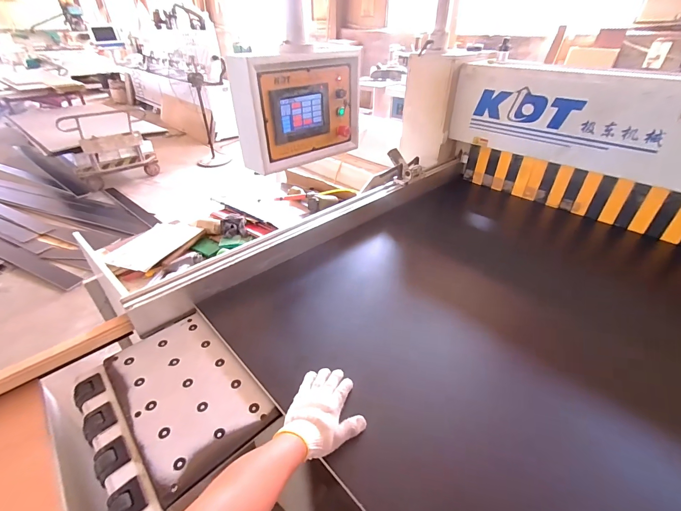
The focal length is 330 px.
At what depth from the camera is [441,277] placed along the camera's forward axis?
3.400 ft

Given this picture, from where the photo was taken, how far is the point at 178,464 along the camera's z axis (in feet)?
1.942

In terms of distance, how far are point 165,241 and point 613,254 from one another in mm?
1880

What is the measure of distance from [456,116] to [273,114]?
1059mm

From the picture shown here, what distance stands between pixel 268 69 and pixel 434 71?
1044 mm

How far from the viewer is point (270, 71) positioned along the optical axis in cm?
91.7

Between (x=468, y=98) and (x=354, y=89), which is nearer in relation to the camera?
(x=354, y=89)

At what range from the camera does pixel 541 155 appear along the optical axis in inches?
57.45

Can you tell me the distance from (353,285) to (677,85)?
49.90 inches

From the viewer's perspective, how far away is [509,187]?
1613mm

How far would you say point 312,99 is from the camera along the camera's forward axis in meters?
1.048

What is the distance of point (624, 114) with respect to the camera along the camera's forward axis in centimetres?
120.2

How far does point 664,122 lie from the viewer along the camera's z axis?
1.152 m

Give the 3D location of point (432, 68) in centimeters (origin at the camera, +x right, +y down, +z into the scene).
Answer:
(45.7, -92.7, 161.8)

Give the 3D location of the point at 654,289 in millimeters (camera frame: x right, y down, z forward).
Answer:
(1297, 142, 1346)

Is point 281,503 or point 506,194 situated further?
point 506,194

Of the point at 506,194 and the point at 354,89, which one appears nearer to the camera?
the point at 354,89

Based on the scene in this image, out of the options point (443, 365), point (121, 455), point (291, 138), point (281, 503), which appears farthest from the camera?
point (281, 503)

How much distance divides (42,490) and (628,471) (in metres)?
1.133

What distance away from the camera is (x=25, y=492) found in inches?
25.54

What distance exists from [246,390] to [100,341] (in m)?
0.401

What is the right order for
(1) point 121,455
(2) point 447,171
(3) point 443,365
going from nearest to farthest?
(1) point 121,455 < (3) point 443,365 < (2) point 447,171

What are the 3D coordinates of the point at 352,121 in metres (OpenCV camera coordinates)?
(0.046, -0.490, 1.195)
